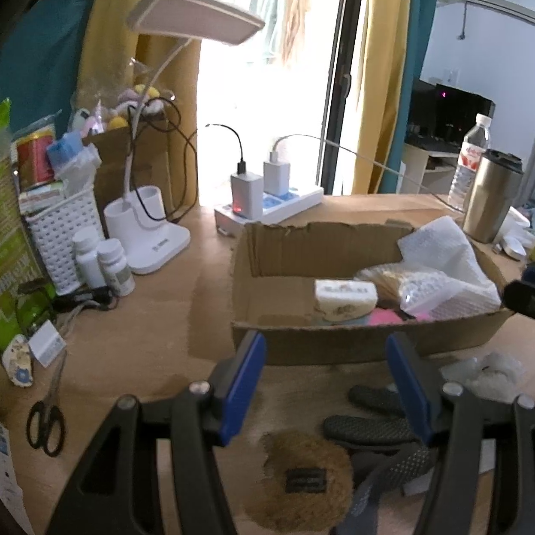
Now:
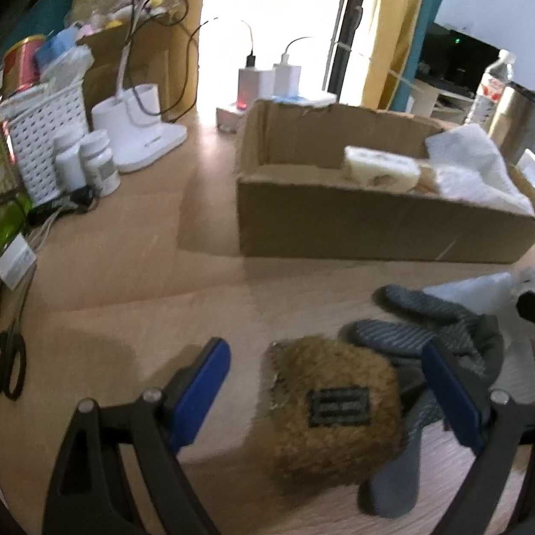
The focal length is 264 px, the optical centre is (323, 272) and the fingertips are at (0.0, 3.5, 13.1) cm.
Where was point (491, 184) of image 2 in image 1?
[459, 276]
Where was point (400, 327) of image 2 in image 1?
[363, 420]
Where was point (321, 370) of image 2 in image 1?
[295, 456]
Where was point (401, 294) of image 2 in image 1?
[366, 393]
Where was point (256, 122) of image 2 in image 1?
[246, 244]
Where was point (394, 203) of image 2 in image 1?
[350, 333]
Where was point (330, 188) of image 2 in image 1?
[298, 330]
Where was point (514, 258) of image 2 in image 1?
[483, 341]
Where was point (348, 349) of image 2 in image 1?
[315, 442]
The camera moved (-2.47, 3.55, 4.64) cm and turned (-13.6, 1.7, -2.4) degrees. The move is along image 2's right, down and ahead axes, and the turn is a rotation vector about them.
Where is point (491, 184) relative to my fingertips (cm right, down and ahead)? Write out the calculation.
Match in image 1: (459, 276)
Lens distortion: too large to triangulate
Estimated depth ≈ 21.5 cm
Right of the camera ≈ 17.0 cm
Down from the camera ≈ -8.8 cm
From the fingertips = (right, down, depth) - fingertips = (17.0, -8.8, 21.5) - (0.0, 3.5, 13.1) = (17.0, -12.3, 8.4) cm
Between the fingers? no
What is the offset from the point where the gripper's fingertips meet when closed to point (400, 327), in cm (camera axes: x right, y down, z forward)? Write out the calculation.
Match in image 1: (363, 420)
Lens distortion: noticeable, but triangulation still works here
Corrected for the turn = (363, 420) rotated by (13.6, -1.7, 2.4) degrees = (347, 347)
Parallax in x = 347 - 400 = -53 px
Pixels from centre = 347 - 323 = 24 px
Depth = (focal length × move right - pixels from centre × move ahead) / parallax = (264 × (-2.47) - 24 × 4.64) / (-53) = (-652.08 - 111.36) / (-53) = -763.44 / (-53) = 14.4 cm
Right of the camera ≈ 4.4 cm
Down from the camera ≈ 3.1 cm
From the fingertips = (right, down, depth) - fingertips = (4.4, 3.1, 14.4) - (0.0, 3.5, 13.1) = (4.4, -0.4, 1.3) cm
Between the fingers? maybe
